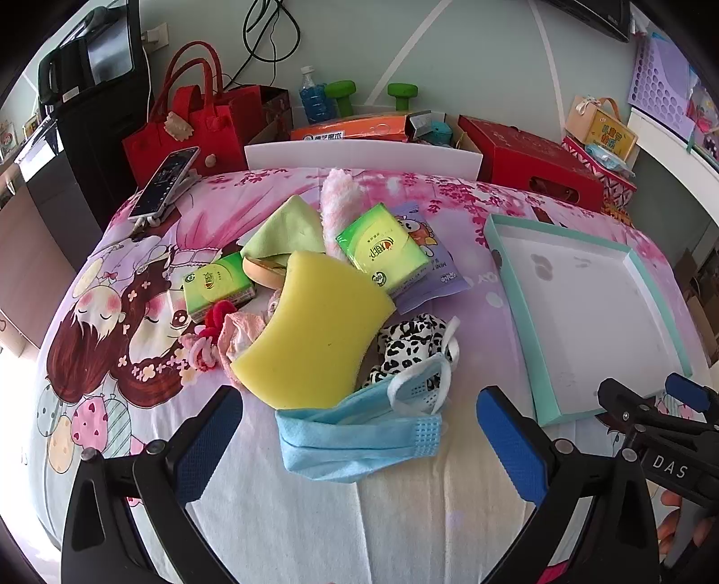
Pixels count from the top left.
Estimate depth: the yellow sponge at pixel 303,361. I need it in mm. Answer in JSON.
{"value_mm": 149}
Give me the direct distance from the black-and-white spotted cloth at pixel 405,343 to the yellow sponge at pixel 303,361. I need it in mm. Answer in JSON.
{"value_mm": 64}
From this photo, how wide is the yellow sponge at pixel 303,361, in mm? Answer in JSON.
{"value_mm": 60}
What's the camera's distance to the light-blue face mask at pixel 388,422, in mm? Answer in JSON.
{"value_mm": 113}
